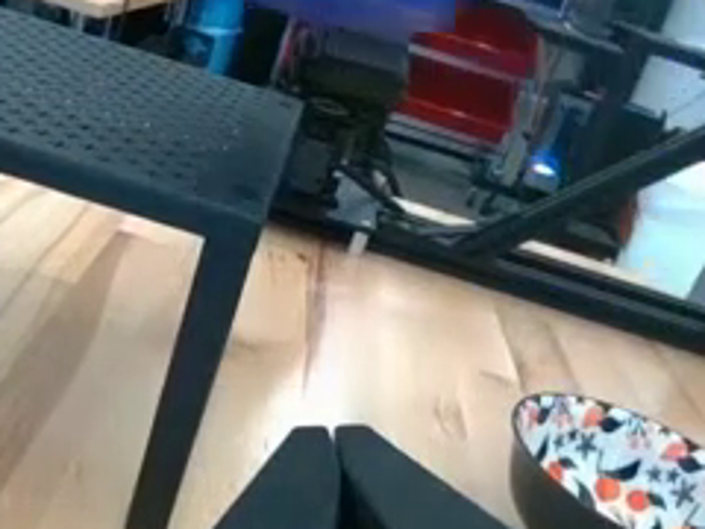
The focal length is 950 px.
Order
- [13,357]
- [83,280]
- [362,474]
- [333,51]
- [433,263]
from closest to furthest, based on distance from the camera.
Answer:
1. [362,474]
2. [13,357]
3. [83,280]
4. [333,51]
5. [433,263]

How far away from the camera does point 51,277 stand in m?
0.528

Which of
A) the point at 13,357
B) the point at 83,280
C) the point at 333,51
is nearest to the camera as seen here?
the point at 13,357

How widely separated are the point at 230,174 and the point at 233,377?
18.1 cm

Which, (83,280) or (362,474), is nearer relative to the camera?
(362,474)

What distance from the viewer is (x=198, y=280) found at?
0.309 metres

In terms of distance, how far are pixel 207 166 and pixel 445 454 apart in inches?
8.95

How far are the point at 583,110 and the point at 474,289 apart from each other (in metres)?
3.726

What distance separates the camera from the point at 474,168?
175.15 inches

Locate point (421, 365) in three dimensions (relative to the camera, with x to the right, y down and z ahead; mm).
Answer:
(40, 62, 587)

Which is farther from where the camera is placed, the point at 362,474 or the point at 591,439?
the point at 591,439

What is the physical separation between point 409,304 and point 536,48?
3.776m

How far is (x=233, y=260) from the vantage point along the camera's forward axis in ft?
1.006

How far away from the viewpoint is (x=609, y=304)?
0.787m

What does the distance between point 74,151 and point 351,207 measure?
1.549 ft

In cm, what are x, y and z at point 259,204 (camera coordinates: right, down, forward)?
(-3.2, -2.0, 32.0)

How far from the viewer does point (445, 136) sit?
4.404 metres

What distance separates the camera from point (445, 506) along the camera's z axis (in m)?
0.082

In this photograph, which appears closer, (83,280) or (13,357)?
(13,357)

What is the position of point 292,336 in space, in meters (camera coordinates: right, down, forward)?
(-0.037, 0.043, 0.565)

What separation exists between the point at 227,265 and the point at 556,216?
0.498 m

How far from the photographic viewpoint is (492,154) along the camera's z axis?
4.423 m

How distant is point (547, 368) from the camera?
65.1cm
